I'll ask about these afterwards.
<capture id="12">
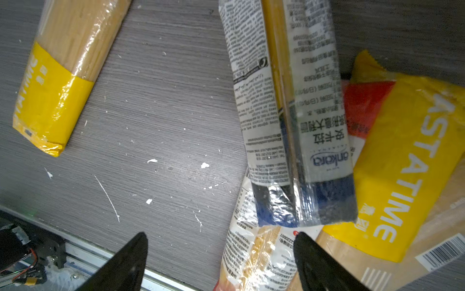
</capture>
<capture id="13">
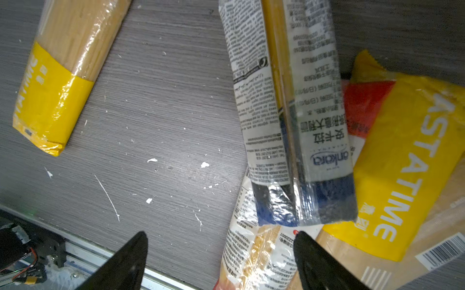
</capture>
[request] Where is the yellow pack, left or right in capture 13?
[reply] Right
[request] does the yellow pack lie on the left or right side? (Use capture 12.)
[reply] Right
